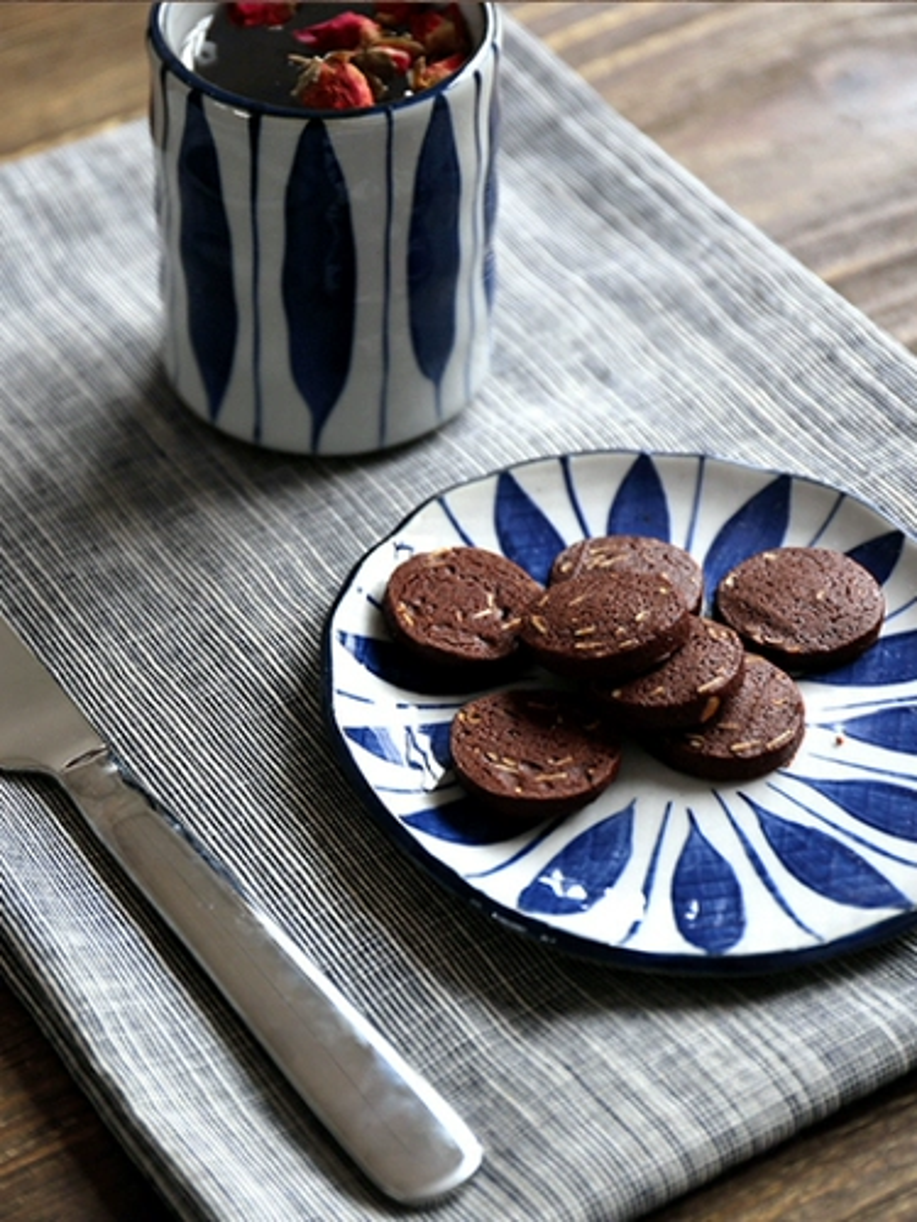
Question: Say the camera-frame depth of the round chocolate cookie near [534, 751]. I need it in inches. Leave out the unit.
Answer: 25

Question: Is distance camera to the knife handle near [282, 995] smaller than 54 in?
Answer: yes

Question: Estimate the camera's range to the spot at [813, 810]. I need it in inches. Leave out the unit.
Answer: 25

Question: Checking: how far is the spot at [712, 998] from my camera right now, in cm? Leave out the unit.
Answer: 61

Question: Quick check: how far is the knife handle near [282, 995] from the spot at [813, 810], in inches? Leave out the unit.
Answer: 5

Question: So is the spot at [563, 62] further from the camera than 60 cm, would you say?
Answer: yes

